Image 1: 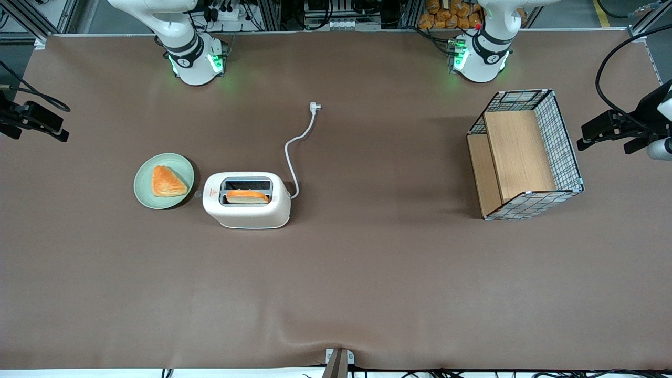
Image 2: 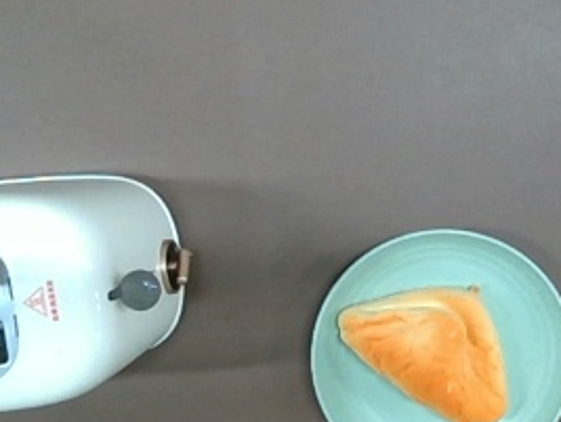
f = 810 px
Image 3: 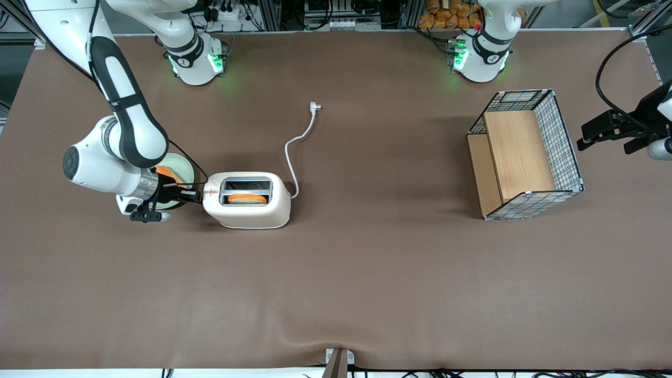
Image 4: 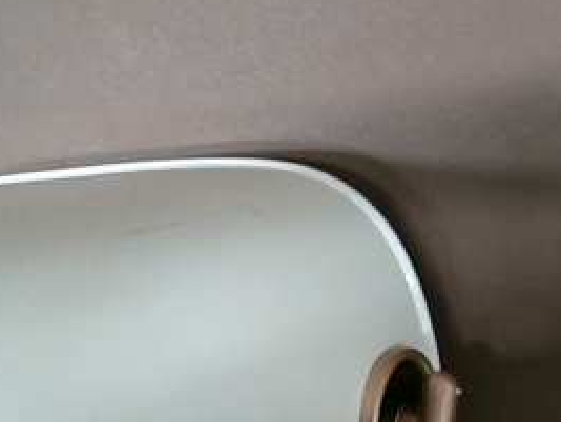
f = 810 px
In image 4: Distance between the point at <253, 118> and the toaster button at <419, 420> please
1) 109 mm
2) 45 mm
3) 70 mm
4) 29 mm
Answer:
1
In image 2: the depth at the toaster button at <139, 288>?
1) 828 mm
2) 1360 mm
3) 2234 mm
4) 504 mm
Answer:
4
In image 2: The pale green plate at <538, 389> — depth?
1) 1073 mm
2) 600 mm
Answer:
2
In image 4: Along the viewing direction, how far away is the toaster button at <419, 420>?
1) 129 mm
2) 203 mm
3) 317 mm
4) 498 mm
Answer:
2
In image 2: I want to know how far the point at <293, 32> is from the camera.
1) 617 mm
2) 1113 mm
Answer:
1
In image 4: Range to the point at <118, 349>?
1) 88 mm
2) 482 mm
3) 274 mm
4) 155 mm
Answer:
4
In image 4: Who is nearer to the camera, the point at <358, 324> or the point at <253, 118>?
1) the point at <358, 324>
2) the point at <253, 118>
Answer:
1
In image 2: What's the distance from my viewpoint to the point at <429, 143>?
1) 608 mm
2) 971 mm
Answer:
1
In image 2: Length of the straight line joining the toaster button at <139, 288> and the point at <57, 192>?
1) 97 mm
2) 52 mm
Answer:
1
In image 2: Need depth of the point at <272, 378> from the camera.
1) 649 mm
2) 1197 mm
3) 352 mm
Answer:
1
